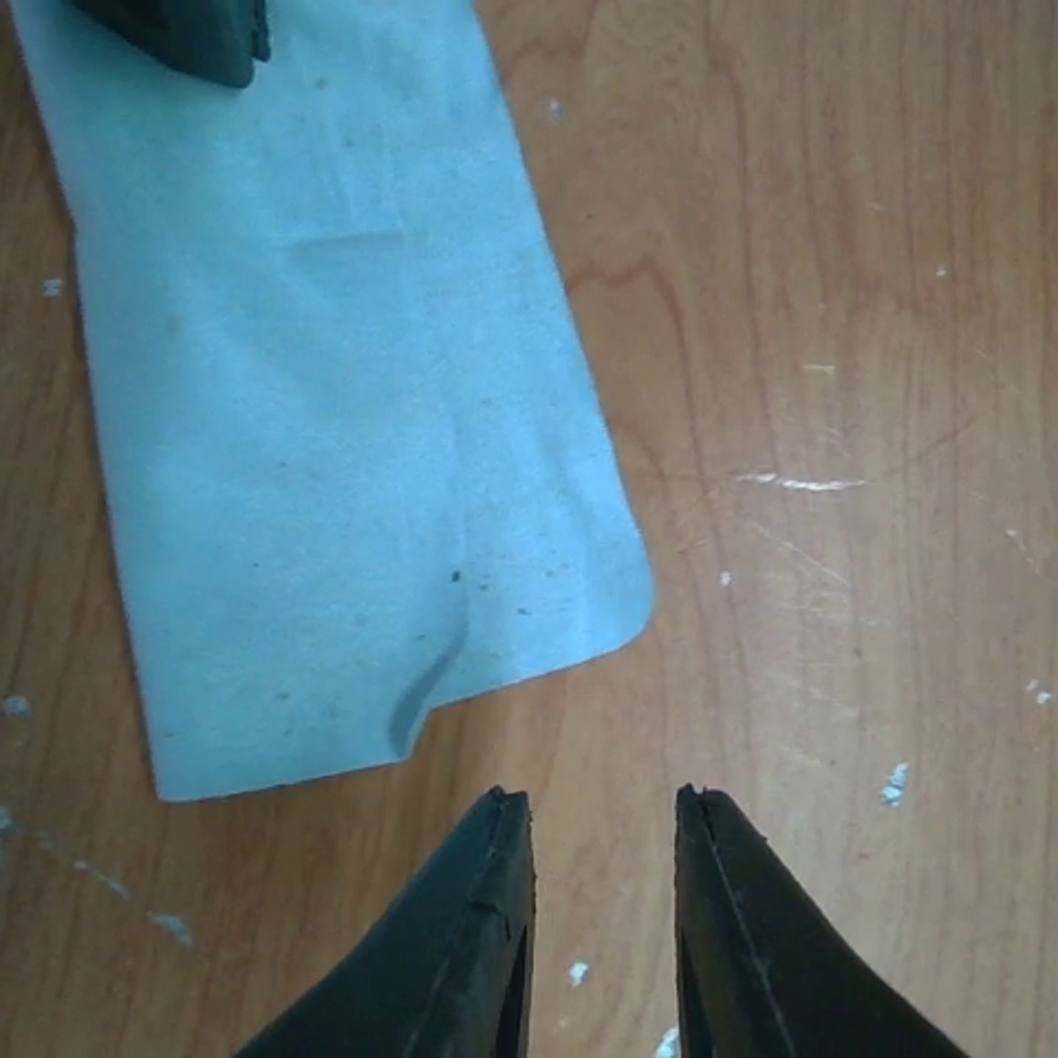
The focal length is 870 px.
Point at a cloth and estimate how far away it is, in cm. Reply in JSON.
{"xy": [371, 519], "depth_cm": 13.8}
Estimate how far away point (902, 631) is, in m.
0.15
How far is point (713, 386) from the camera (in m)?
0.15
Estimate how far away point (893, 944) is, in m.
0.15
